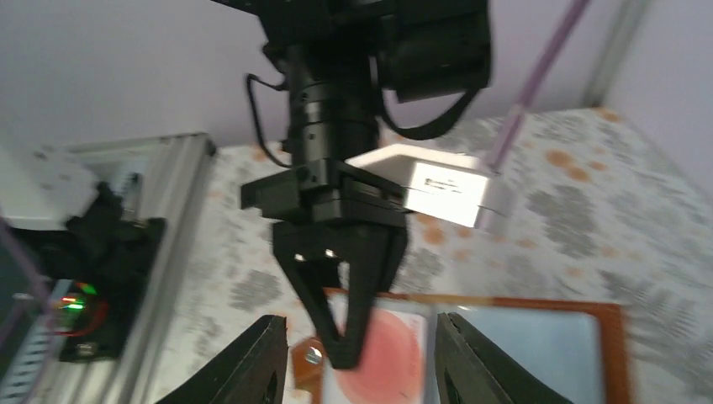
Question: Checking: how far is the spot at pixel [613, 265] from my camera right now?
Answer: Around 16.9 inches

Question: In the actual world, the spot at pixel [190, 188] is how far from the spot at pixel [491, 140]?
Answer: Around 19.6 inches

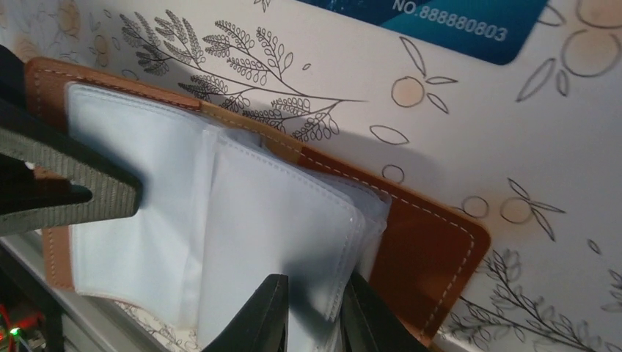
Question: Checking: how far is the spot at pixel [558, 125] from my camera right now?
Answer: Around 2.7 inches

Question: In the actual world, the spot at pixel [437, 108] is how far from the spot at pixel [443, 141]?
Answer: Around 0.3 inches

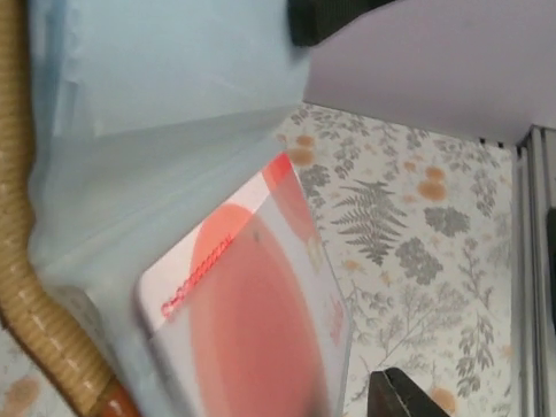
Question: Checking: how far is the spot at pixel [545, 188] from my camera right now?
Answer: Around 28.3 inches

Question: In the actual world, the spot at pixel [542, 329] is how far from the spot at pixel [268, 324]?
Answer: Around 22.1 inches

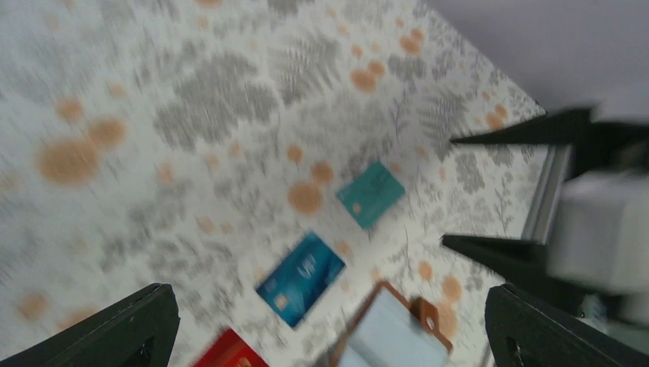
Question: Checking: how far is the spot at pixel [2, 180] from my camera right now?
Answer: Around 10.5 inches

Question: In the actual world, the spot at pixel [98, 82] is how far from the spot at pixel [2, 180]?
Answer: Around 4.8 inches

